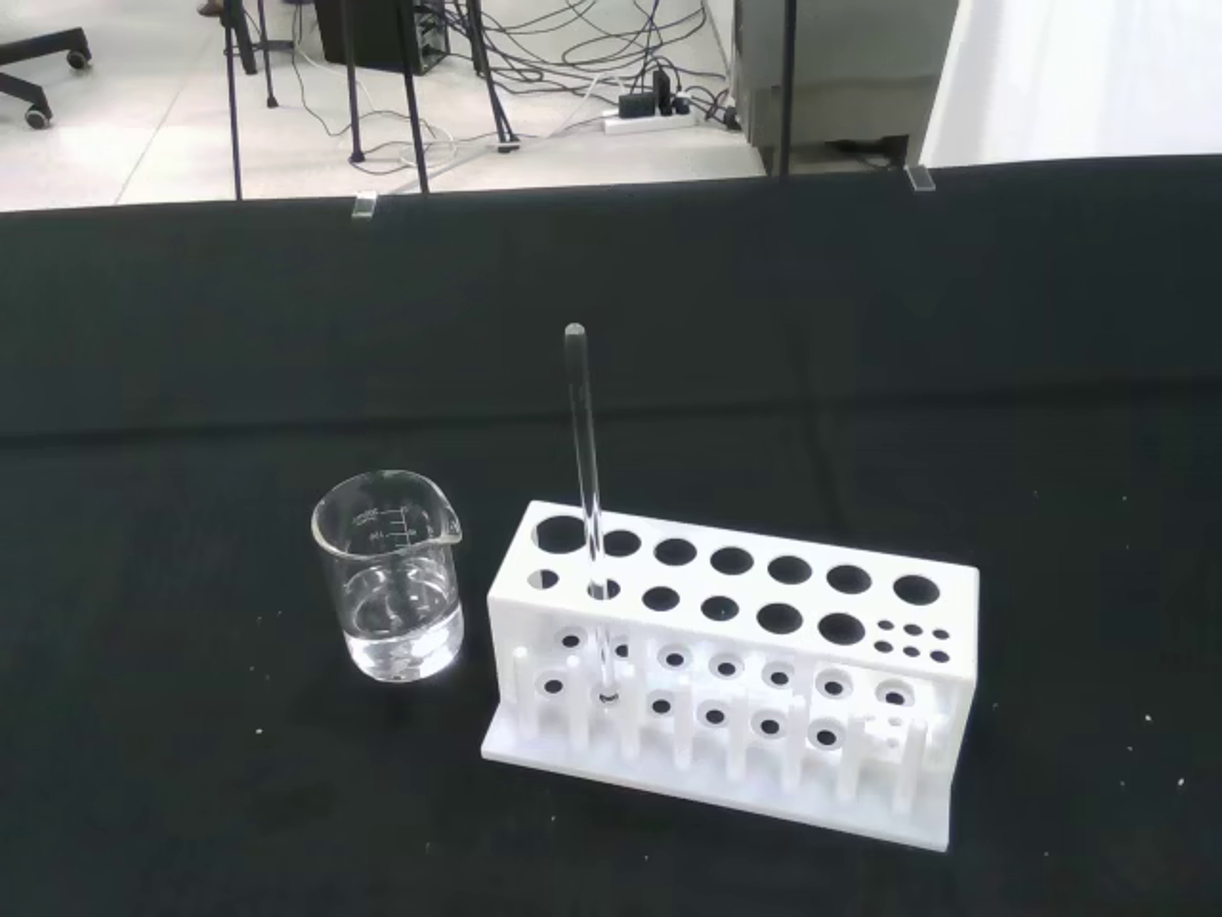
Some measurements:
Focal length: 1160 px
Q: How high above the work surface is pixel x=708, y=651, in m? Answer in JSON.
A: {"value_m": 0.074}
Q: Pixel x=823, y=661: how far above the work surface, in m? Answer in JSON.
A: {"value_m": 0.084}
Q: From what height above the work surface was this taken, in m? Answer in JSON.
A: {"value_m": 0.501}
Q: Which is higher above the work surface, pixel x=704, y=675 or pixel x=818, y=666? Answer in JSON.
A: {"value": "pixel x=818, y=666"}
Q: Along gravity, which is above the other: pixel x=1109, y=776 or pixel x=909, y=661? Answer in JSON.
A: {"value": "pixel x=909, y=661"}
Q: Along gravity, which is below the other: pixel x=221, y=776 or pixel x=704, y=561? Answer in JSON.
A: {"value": "pixel x=221, y=776"}
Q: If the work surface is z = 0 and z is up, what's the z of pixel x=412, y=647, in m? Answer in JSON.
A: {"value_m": 0.026}
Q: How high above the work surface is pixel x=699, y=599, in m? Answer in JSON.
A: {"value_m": 0.090}
